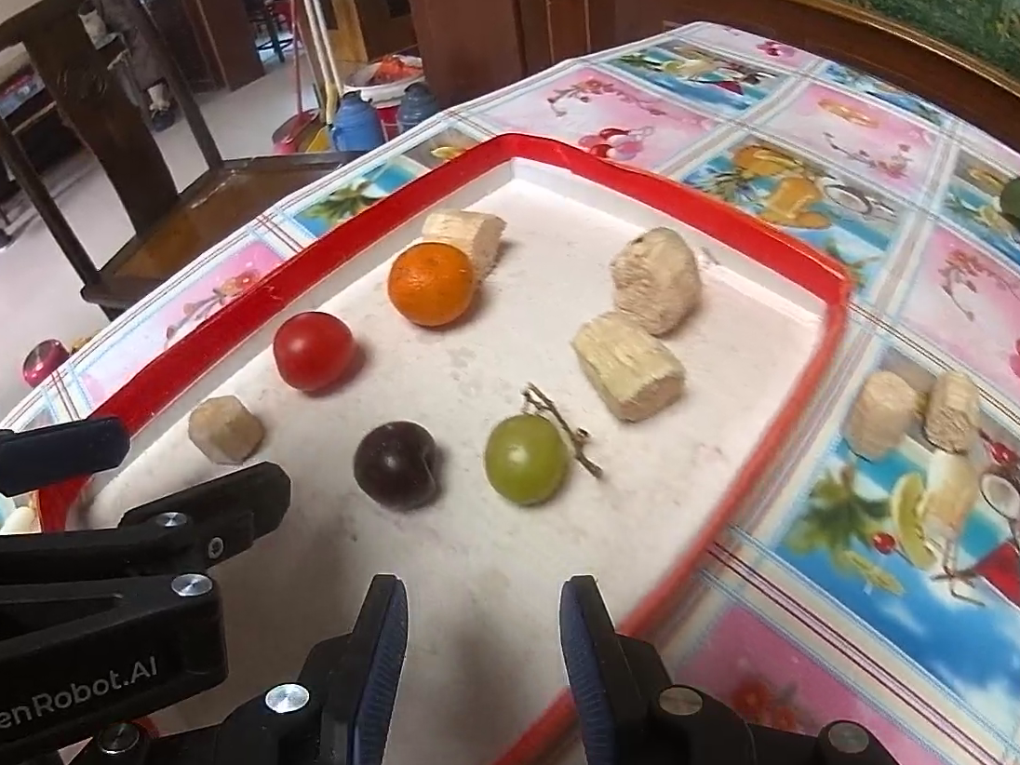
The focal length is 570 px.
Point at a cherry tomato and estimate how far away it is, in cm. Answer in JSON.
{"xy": [313, 343], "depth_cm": 20.4}
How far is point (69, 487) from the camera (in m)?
0.19
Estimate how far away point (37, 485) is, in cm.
13.4
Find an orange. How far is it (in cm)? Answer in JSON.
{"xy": [432, 281], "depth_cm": 21.3}
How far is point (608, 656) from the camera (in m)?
0.09
